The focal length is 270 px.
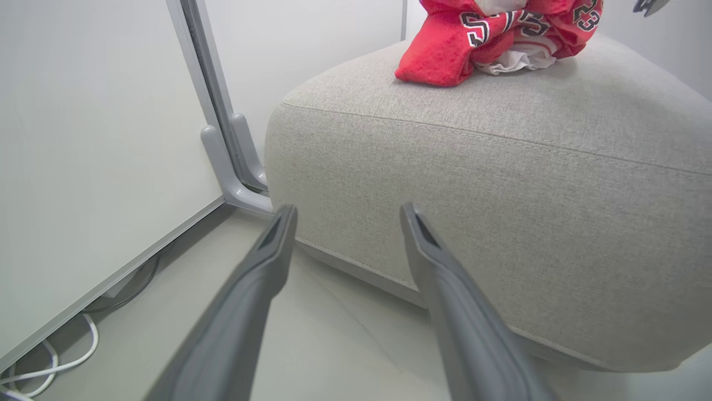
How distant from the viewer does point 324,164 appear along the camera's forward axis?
339 mm

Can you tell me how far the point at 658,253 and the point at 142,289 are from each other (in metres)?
0.751

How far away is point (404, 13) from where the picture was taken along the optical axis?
130.8 cm

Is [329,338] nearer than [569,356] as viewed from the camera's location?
No

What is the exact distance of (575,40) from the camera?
290 millimetres

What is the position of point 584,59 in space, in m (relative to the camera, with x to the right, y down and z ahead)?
(0.292, -0.167, 0.335)

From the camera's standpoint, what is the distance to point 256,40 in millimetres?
614

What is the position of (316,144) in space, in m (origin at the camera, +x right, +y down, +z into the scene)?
(-0.048, -0.058, 0.337)

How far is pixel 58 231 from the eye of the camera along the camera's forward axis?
381 mm

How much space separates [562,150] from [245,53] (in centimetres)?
62.6

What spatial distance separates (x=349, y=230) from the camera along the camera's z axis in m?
0.370

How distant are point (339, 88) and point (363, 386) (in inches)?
16.32

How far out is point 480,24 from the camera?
0.268 metres

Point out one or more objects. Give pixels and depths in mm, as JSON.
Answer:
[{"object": "white wall panel", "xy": [84, 139], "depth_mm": 386}, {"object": "red clothing", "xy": [490, 39], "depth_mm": 278}, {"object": "grey frame post", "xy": [223, 150], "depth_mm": 605}]

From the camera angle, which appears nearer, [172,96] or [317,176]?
[317,176]

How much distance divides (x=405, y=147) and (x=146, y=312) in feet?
1.826

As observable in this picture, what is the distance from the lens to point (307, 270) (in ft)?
1.811

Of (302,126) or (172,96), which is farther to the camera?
(172,96)
